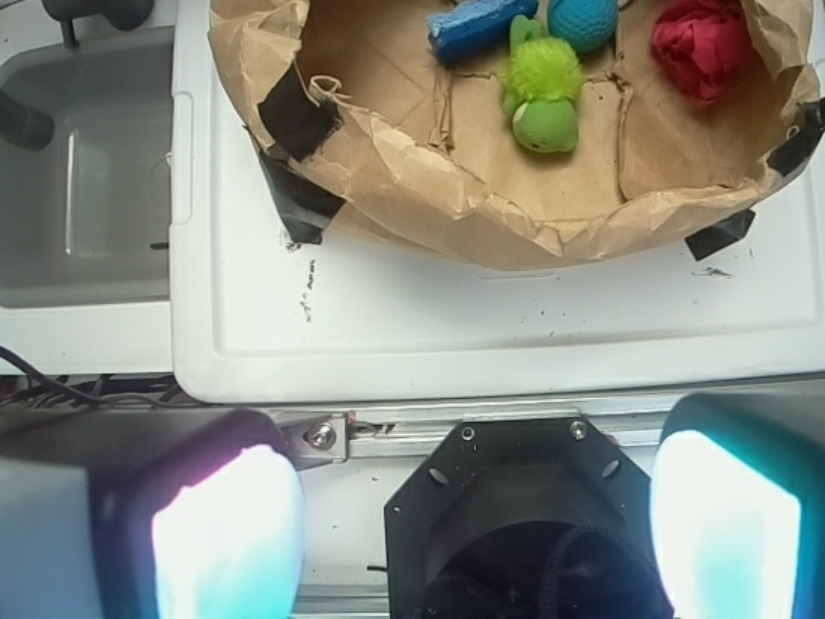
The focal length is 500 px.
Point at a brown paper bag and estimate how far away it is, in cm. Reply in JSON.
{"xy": [437, 196], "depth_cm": 17.0}
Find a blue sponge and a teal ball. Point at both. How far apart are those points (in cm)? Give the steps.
Blue sponge: pixel (482, 18), depth ≈ 27.0 cm
Teal ball: pixel (583, 15), depth ≈ 26.3 cm
Difference across the image ≈ 5.4 cm
Depth difference = 27.0 - 26.3 = 0.7 cm
Total distance = sqrt(difference across the image^2 + depth difference^2) = sqrt(5.4^2 + 0.7^2) = 5.4 cm
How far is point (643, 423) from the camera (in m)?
0.278
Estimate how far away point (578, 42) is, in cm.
27.4
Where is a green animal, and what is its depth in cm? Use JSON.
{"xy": [545, 88], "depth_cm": 26.4}
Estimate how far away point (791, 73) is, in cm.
19.8
